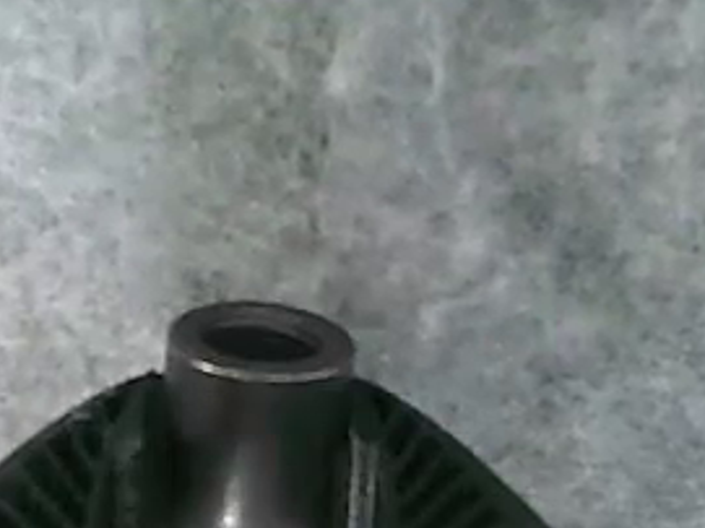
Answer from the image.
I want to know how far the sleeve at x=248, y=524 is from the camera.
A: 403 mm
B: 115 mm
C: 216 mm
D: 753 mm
B
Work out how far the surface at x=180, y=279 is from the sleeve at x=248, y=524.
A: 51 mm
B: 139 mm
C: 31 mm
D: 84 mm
C
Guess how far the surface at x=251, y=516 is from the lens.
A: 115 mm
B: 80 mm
A
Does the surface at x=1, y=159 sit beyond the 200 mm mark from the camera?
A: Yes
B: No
B
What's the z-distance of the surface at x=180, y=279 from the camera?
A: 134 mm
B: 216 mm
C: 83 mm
A
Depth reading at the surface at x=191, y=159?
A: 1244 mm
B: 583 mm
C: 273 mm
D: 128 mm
D
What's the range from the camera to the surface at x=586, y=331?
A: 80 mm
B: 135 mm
B
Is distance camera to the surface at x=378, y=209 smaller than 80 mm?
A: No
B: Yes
A
